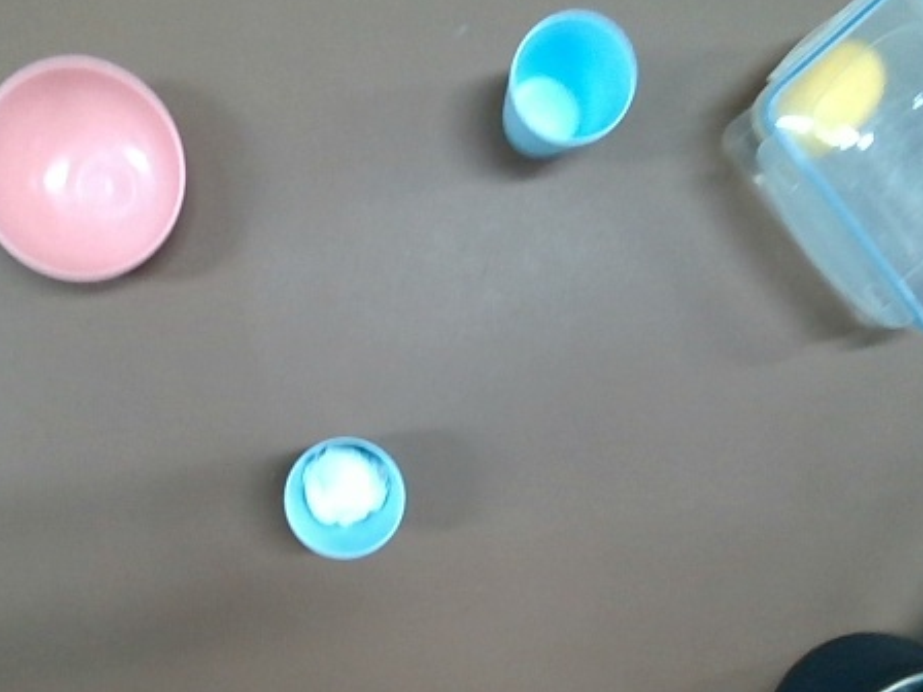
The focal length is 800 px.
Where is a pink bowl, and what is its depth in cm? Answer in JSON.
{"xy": [77, 157], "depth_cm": 53.3}
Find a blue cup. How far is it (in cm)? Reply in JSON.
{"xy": [571, 91], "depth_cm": 54.8}
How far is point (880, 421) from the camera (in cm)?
59.4
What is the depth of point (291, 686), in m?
0.605
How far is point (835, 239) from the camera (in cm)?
51.0
